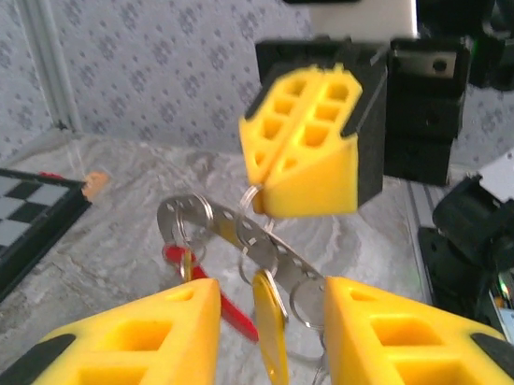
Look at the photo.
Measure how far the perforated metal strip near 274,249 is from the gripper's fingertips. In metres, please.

0.033 metres.

